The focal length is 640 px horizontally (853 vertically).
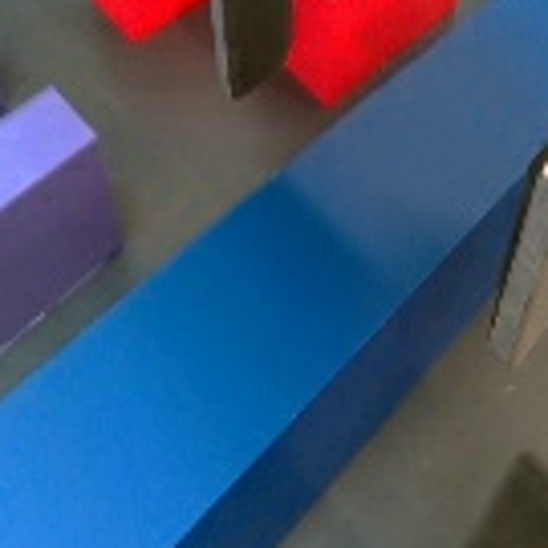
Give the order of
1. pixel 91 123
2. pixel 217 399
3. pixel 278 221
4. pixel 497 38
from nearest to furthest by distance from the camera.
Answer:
pixel 217 399 < pixel 278 221 < pixel 497 38 < pixel 91 123

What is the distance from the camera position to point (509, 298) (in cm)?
12.3

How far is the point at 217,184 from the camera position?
0.632 ft

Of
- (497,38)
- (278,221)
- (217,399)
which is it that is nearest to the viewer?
(217,399)

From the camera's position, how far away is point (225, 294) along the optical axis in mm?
126

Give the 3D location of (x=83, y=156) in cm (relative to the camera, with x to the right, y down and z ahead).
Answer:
(-4.5, -2.1, 15.8)

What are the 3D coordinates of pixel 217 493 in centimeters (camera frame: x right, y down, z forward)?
(-0.9, 2.7, 10.6)

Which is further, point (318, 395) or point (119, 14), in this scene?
point (119, 14)

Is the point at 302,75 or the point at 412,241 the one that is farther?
the point at 302,75

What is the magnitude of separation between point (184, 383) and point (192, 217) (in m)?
0.08

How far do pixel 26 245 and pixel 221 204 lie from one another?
0.179 feet

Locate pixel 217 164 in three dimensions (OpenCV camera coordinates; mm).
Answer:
(-17, -25, 197)

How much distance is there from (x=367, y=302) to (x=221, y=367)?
30 millimetres

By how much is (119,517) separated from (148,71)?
0.464 feet

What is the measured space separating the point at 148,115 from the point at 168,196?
0.095 ft

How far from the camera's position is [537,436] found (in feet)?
0.49

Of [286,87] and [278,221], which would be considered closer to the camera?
[278,221]

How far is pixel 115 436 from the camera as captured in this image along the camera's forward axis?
0.11 meters

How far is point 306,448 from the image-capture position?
0.12 meters

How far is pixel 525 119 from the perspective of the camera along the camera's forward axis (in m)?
0.15

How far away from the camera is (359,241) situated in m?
0.13

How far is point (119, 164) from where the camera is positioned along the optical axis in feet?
0.65
